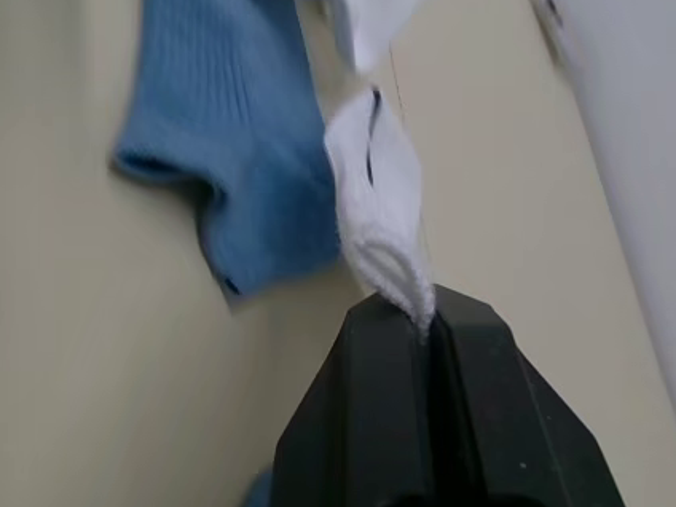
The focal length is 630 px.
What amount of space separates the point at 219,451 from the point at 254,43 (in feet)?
0.410

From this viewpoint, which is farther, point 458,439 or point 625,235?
point 625,235

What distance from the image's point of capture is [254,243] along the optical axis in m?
0.164

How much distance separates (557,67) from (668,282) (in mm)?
239

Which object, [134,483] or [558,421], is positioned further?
[134,483]

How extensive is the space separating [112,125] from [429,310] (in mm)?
99

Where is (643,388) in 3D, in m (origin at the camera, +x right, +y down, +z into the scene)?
(0.232, 0.102, 0.466)

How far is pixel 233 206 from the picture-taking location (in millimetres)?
162

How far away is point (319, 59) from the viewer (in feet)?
0.774

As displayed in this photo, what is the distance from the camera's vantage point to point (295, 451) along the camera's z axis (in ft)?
0.217

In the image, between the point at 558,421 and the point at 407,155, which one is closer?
the point at 558,421

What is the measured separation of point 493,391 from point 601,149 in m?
0.587

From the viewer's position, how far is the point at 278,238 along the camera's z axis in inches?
6.72

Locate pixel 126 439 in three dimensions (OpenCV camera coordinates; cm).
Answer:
(-4.1, 3.6, 12.4)

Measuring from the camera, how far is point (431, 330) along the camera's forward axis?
80 mm

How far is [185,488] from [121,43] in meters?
0.108

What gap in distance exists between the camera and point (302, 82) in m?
0.216

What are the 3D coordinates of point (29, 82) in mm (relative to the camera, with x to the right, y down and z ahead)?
(-66, -37, 134)

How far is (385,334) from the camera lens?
0.245ft

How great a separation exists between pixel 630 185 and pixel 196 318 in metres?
0.524

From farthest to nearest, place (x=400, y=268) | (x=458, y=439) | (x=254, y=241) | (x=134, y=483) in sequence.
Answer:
1. (x=254, y=241)
2. (x=134, y=483)
3. (x=400, y=268)
4. (x=458, y=439)

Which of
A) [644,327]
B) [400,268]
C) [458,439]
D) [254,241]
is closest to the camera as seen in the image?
[458,439]

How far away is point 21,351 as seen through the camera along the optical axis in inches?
4.53
